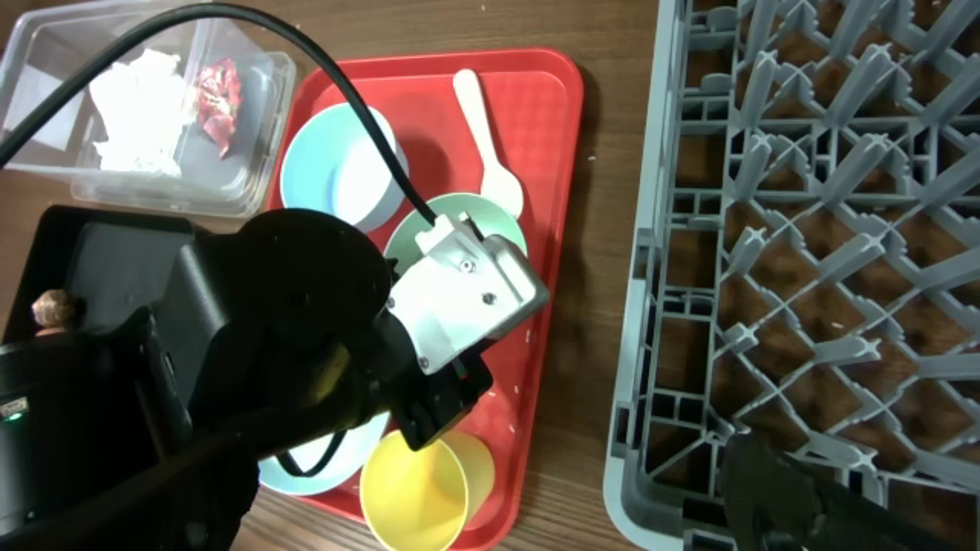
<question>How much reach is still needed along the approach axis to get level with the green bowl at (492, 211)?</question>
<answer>About 30.6 cm</answer>
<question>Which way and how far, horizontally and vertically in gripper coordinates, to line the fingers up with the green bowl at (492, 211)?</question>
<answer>Right: 0.4 cm; down: 4.7 cm</answer>
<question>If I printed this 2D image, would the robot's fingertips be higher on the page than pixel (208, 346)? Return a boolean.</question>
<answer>False</answer>
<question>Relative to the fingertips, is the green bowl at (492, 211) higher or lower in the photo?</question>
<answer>Higher</answer>
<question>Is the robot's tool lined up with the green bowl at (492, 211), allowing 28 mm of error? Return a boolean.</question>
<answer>False</answer>
